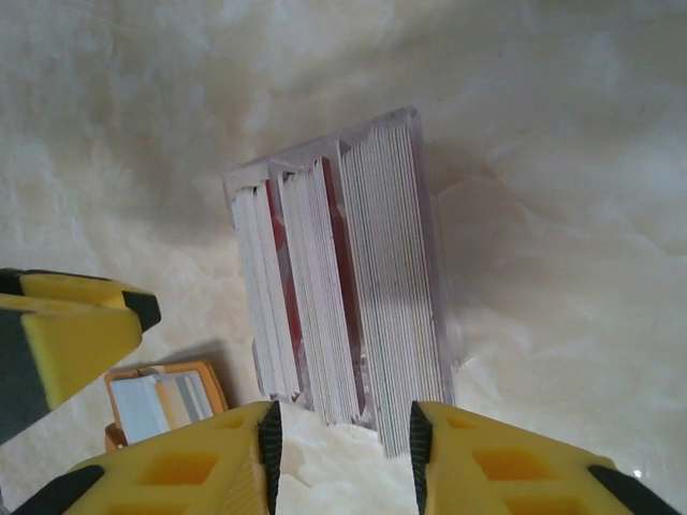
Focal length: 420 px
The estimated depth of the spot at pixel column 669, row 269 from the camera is 14.2 centimeters.
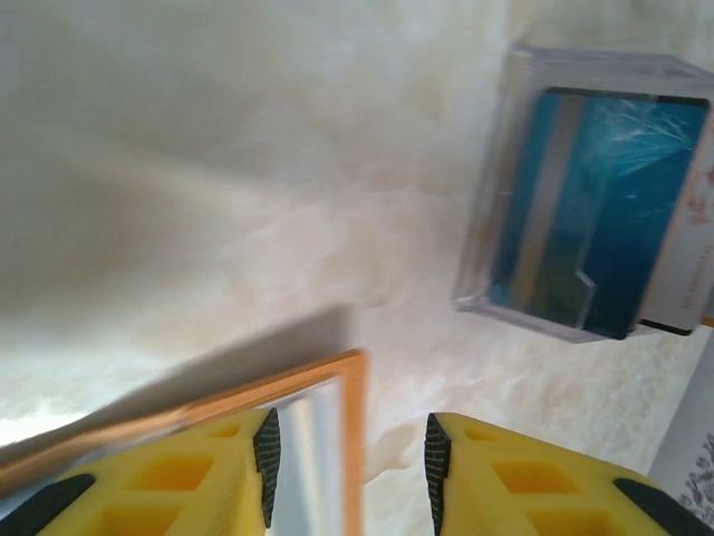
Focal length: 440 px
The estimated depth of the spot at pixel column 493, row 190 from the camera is 17.9 centimeters.
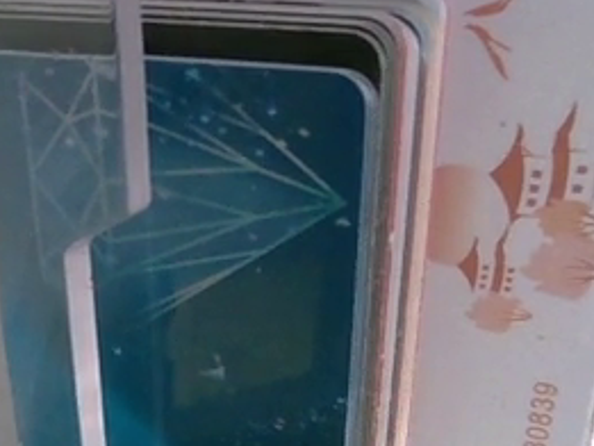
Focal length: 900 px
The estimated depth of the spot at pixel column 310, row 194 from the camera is 7.9 centimeters.
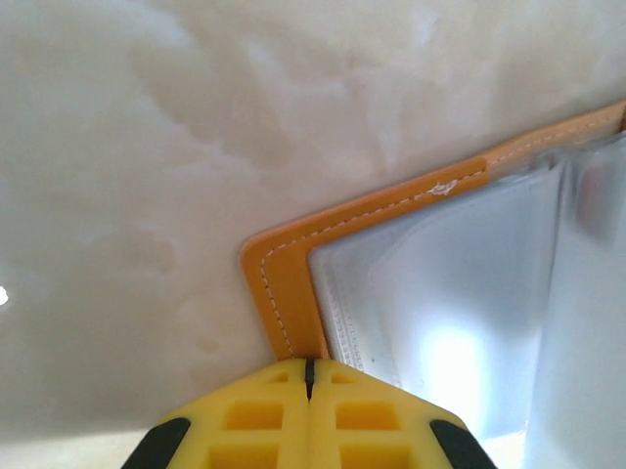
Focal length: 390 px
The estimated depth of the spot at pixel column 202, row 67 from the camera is 6.2 centimeters.
